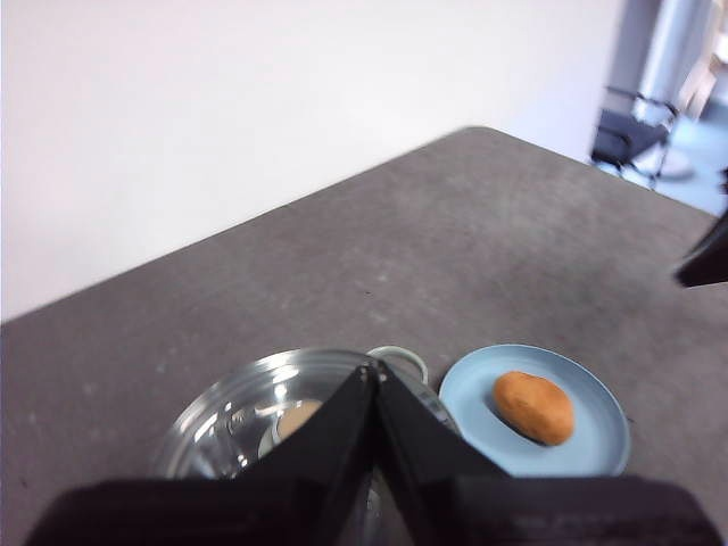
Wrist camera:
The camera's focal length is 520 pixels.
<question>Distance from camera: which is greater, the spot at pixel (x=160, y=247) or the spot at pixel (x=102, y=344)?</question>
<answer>the spot at pixel (x=160, y=247)</answer>
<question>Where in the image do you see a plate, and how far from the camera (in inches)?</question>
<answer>(x=592, y=437), 22.3 inches</answer>
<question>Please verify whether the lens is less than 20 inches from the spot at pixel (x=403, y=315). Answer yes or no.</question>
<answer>no</answer>
